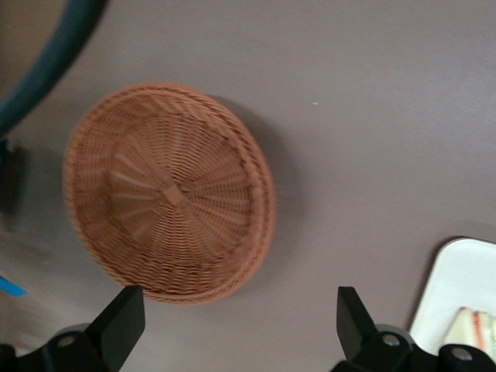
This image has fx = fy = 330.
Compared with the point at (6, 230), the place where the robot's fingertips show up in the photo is lower.
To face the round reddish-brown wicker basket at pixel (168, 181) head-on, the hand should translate 5 inches left and 0 inches up.
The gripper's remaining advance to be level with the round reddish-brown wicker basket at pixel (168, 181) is 12 inches.
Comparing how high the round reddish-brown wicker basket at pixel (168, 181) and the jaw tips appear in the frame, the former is higher.
